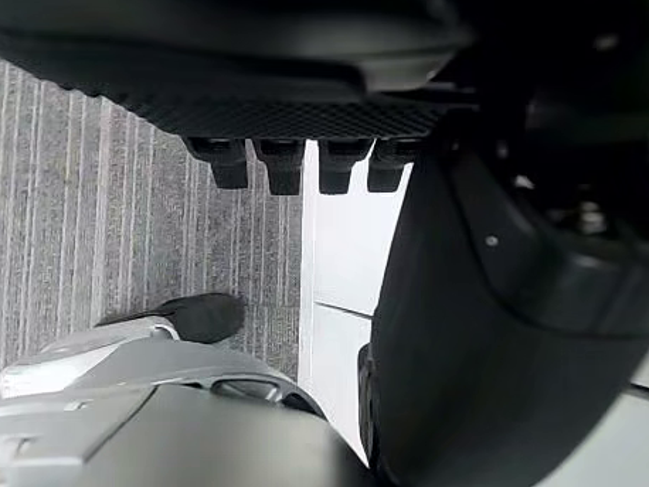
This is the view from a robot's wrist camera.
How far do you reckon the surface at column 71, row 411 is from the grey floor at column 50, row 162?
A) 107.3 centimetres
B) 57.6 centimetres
B
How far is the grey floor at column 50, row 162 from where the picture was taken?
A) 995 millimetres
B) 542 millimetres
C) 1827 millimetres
B
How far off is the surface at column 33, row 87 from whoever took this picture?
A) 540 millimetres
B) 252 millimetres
A
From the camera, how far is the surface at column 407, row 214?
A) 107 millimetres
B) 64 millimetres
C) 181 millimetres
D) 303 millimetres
B
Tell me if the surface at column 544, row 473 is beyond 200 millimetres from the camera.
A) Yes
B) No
B
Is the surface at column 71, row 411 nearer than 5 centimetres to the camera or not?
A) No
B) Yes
A
